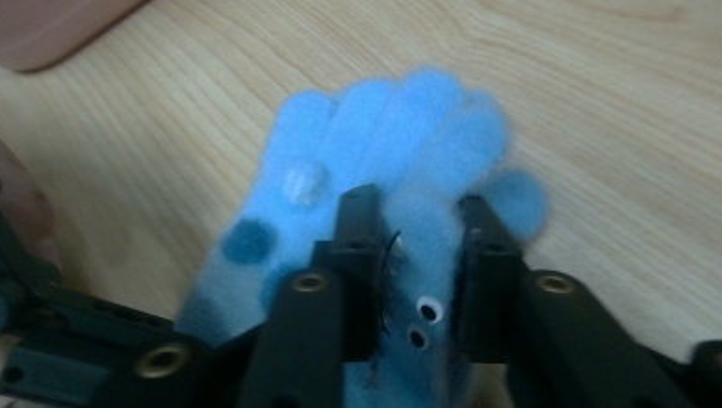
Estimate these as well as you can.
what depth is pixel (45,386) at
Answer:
Pixel (45,386) lies at roughly 6.1 cm from the camera.
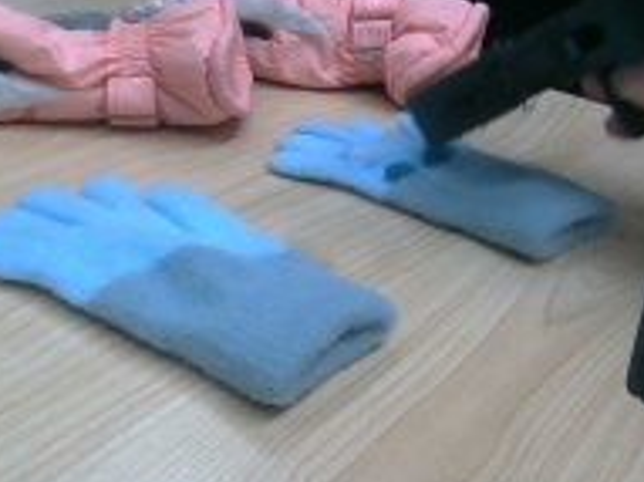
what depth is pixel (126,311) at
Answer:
Pixel (126,311) lies at roughly 20.0 cm from the camera.
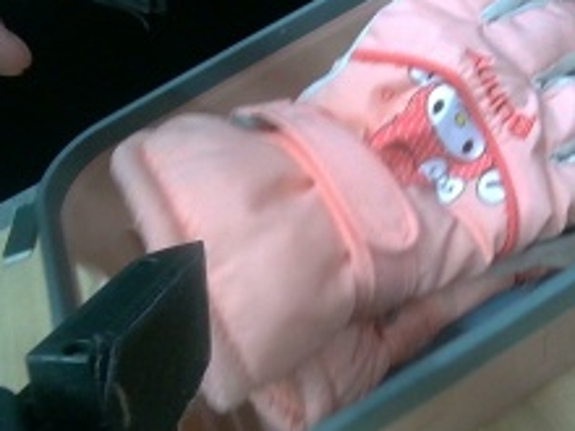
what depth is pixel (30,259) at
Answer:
Pixel (30,259) lies at roughly 38.3 cm from the camera.
